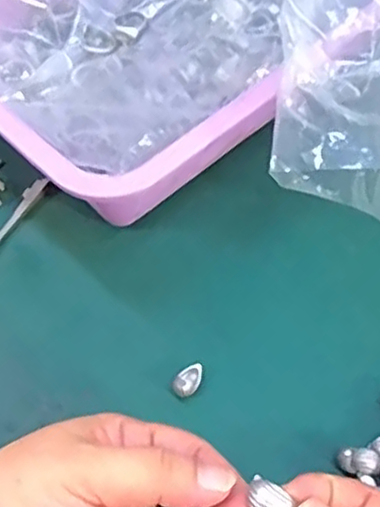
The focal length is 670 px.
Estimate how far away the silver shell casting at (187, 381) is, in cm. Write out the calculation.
Edge pixels: (187, 366), (187, 399)
Physical size ~ 1.8 cm
Apparent size = 399 - 366 = 33 px
Depth = focal length * physical size / apparent size = 670 * 1.8 / 33 = 36.5 cm
